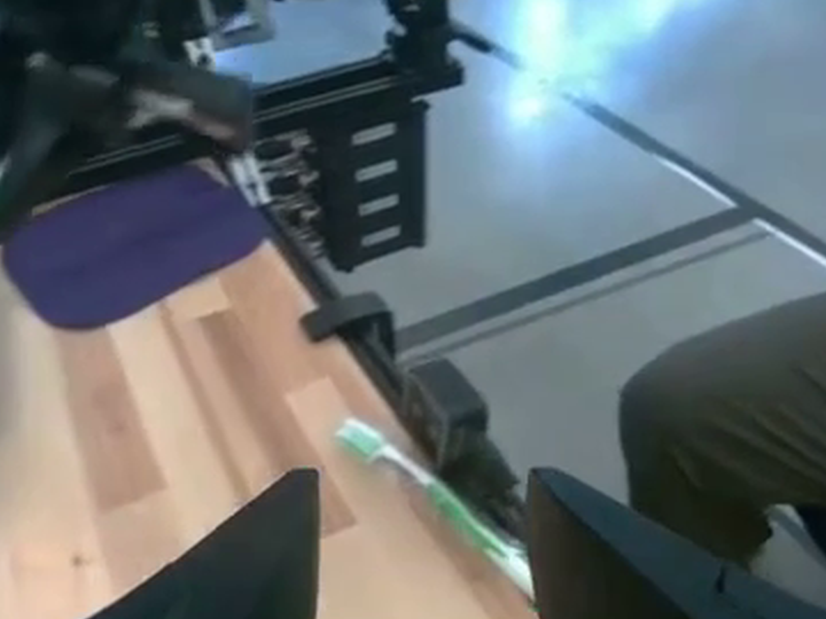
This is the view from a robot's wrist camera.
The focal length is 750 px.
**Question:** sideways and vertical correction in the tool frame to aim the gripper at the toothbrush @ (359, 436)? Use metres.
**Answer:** Left: 0.016 m and down: 0.128 m

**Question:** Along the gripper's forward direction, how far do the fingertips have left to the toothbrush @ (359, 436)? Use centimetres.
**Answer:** 29.9 cm

